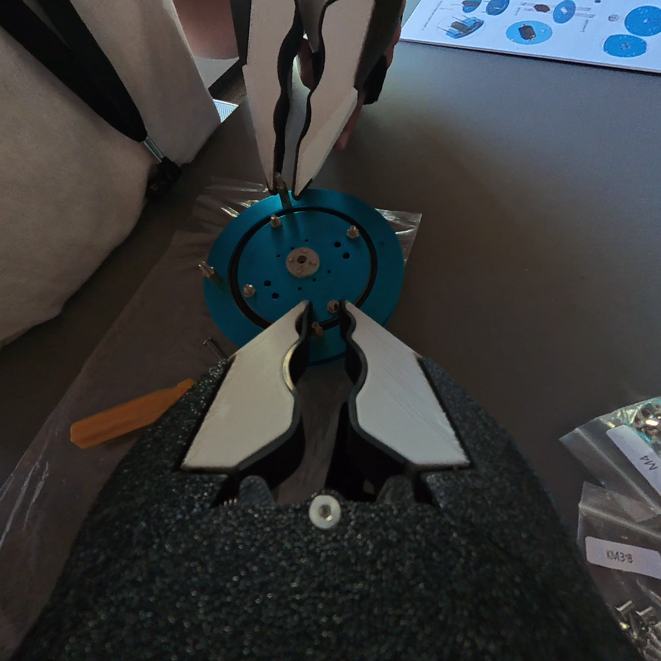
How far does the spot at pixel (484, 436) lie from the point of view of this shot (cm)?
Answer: I'd say 6.9 cm.
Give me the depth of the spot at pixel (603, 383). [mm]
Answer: Close to 151 mm.
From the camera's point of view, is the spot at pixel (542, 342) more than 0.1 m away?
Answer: yes
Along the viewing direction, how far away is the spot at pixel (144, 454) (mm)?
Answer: 65 mm from the camera.
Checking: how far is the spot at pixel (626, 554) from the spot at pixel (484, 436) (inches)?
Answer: Somewhere around 5.0 in.
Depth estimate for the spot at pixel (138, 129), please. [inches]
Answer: I'd estimate 7.2 in.
